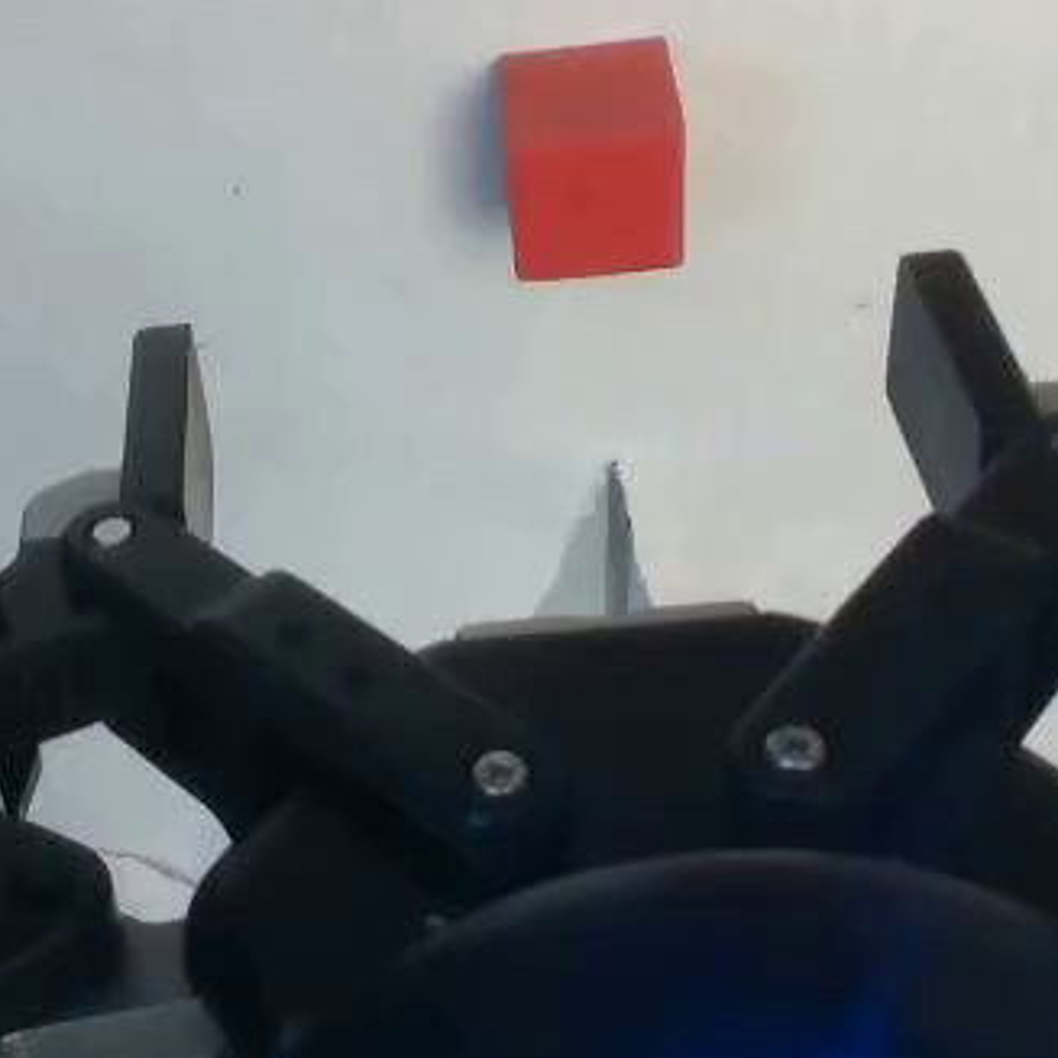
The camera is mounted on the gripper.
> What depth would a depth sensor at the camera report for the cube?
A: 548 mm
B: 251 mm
A
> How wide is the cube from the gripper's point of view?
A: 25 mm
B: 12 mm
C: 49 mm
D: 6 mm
C
